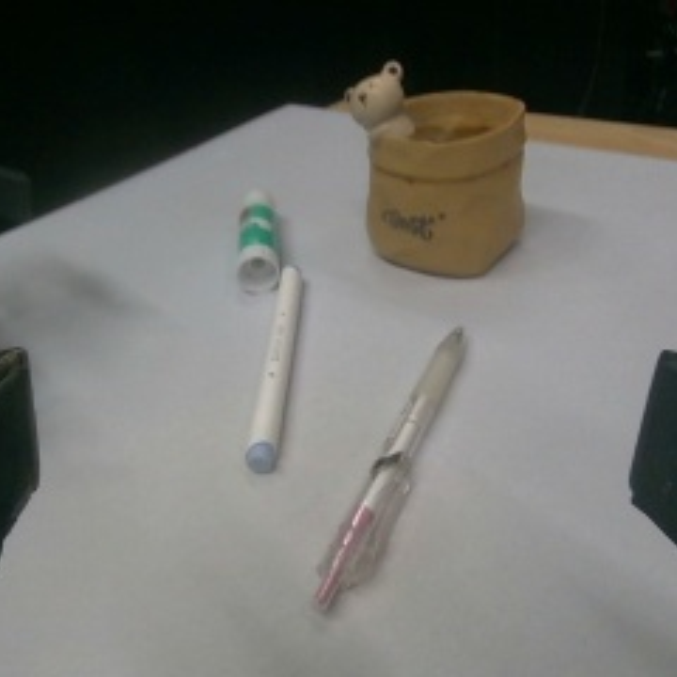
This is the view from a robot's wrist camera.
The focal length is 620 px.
To slide the tan pot near column 444, row 201 away from the centre of the photo, which side of it should I push, left or right?
=> left
The tan pot near column 444, row 201 should sit in the middle of the final image. Adding canvas is not allowed, only trimming: which side, left or right?
=> left
